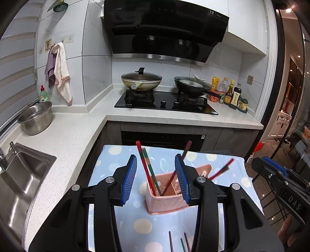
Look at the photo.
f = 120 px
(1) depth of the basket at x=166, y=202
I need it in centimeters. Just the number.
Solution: 24.1
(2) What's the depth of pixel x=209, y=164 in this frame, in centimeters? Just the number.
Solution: 30.6
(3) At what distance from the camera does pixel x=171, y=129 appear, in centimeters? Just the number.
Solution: 75.9
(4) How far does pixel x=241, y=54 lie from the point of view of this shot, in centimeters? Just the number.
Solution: 95.4
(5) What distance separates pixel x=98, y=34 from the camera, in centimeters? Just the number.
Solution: 58.1
